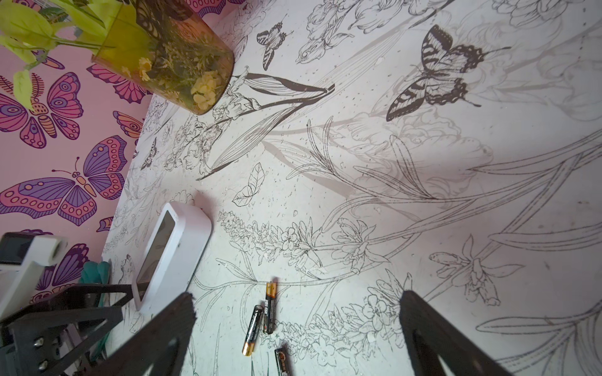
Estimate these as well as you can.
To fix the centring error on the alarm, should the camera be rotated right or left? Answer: Left
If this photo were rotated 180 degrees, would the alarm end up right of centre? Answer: Yes
